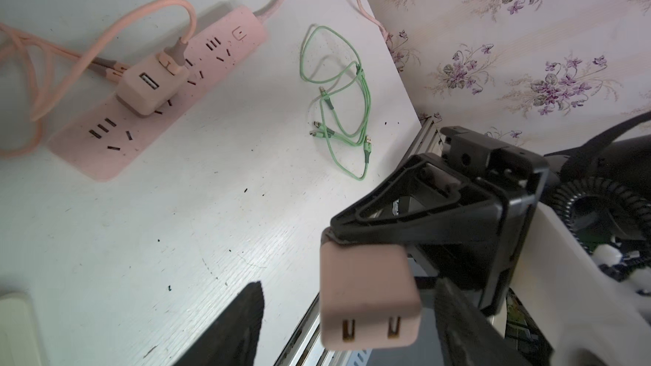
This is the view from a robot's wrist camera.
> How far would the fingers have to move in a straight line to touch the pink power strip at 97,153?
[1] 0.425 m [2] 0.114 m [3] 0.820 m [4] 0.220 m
[4] 0.220 m
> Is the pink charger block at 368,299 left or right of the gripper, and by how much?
0.007 m to the right
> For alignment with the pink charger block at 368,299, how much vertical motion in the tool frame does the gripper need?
0.008 m down
